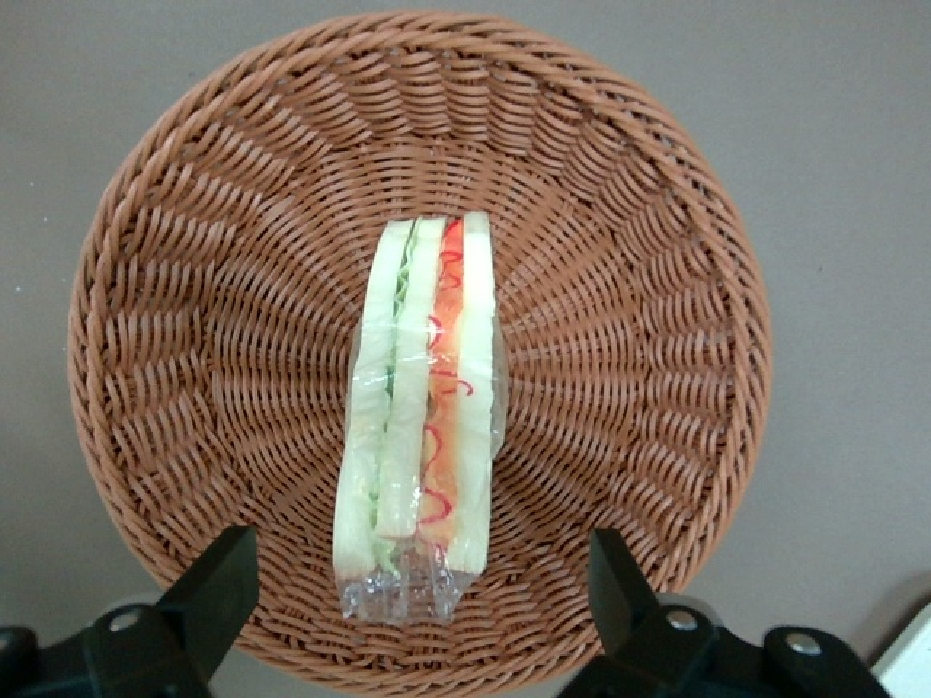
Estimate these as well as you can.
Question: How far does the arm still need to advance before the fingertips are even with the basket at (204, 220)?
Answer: 10.5 cm

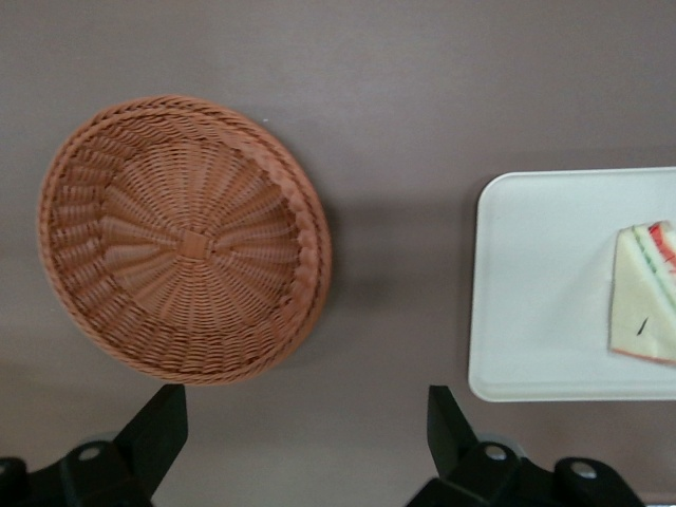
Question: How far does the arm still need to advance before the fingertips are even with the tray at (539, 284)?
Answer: 28.3 cm

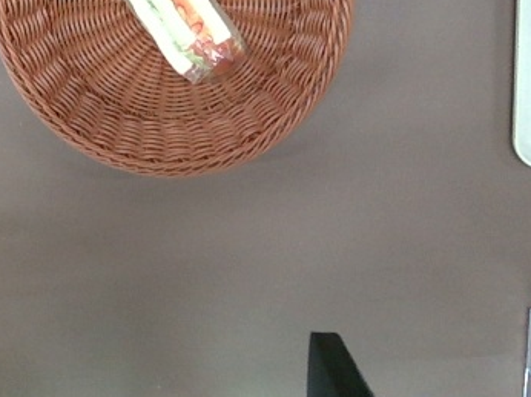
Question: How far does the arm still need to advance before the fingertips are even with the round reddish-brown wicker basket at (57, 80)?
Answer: 37.8 cm

